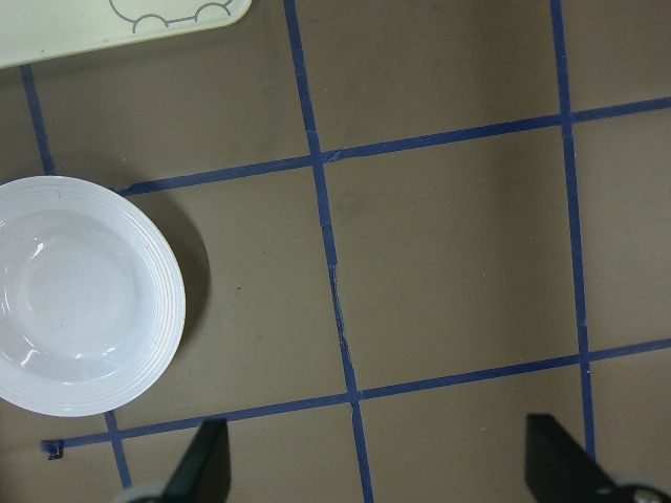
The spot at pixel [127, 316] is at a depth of 0.471m.
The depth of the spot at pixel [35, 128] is 0.450m.
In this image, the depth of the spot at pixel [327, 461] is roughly 0.512m.
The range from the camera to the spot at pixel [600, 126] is 0.464m.
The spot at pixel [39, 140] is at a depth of 0.452m.
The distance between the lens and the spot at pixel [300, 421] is 0.504m.
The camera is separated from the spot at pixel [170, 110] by 0.451m.
